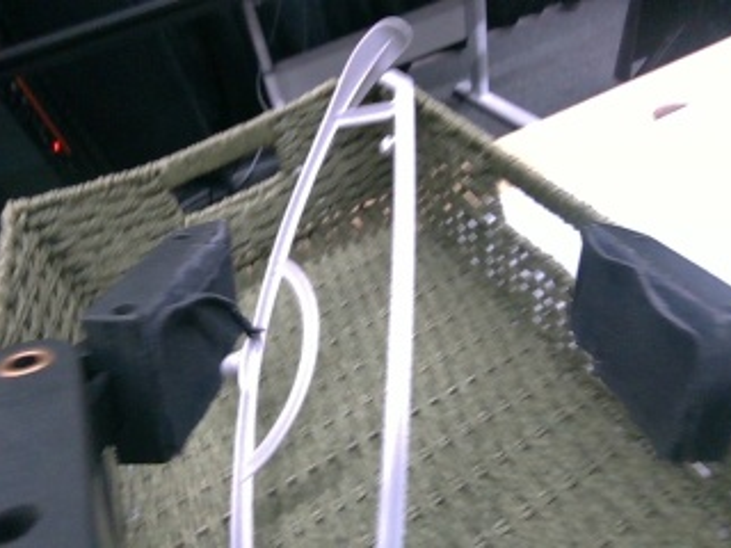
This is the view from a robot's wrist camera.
the spot at (142, 218) distance from viewpoint: 344 mm
the olive woven basket located at (528, 377) distance from viewpoint: 278 mm
the spot at (231, 33) distance from viewpoint: 1437 mm
the spot at (716, 259) distance from viewpoint: 321 mm
the spot at (362, 492) distance from viewpoint: 251 mm
the spot at (688, 487) distance from viewpoint: 219 mm
